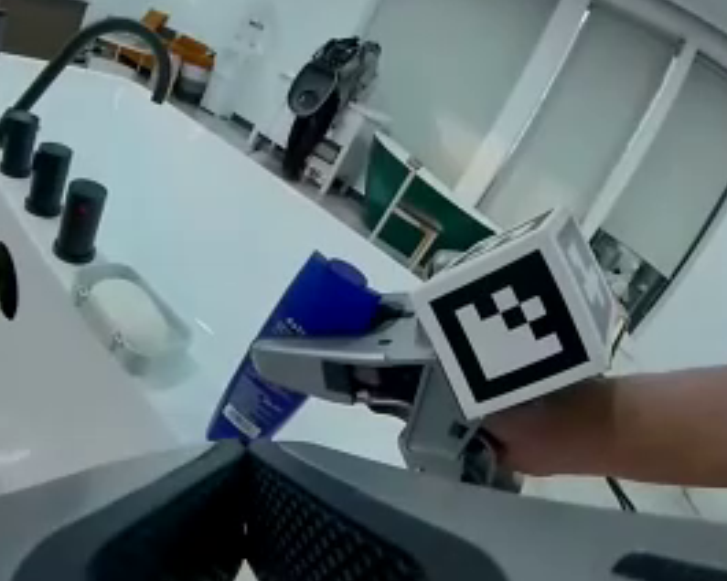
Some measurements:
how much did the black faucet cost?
i can't tell what the faucet cost from a photo.
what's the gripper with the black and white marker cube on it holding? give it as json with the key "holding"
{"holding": "blue bottle"}
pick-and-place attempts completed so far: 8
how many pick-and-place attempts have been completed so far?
8 pick-and-place attempts have been completed so far.
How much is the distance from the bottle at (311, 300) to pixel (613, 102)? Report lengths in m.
3.75 metres
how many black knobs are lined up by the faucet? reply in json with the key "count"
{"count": 3}
